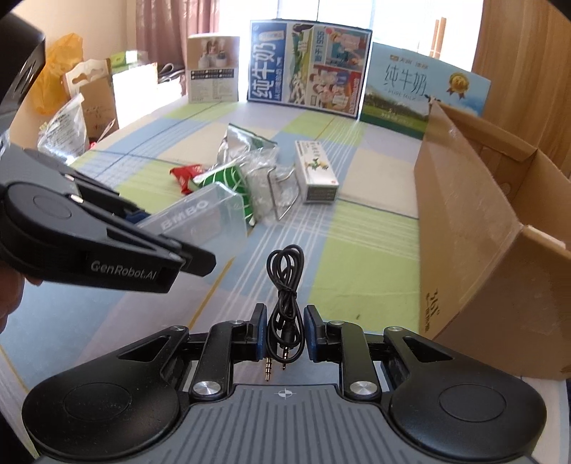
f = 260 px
The spot at pixel 218,72 or the cardboard box seen at 493,228: which one is farther away from the camera?
the spot at pixel 218,72

Can you estimate how far the cardboard box seen at 493,228 is from the spot at pixel 175,82?
approx. 169.0 cm

Check the photo: how much farther is the spot at pixel 481,150 than the spot at pixel 216,256?
approx. 13.0 cm

how far between the tablecloth seen at 357,264 and the spot at pixel 218,72
approx. 57.9 cm

Is the gap between the camera and the tablecloth seen at 357,264 smaller than 12 cm? True or false?
false

Please compute the straight-line distance between the spot at pixel 182,323 and the spot at pixel 319,398.
approx. 16.0 cm

What depth does the camera see the spot at pixel 182,323 at?
approx. 18.7 cm

